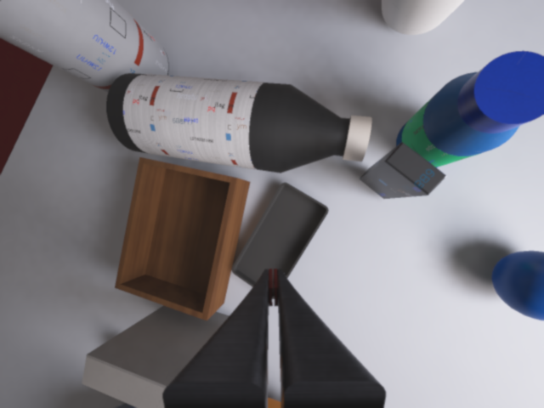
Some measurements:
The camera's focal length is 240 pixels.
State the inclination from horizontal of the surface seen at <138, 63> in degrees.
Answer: around 90 degrees
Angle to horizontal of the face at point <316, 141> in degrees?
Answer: around 38 degrees
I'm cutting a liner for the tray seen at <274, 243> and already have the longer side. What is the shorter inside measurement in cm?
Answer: around 4.2 centimeters
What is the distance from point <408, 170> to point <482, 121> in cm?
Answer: around 3.6 centimeters
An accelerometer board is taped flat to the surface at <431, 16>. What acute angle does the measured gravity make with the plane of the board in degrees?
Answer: around 11 degrees
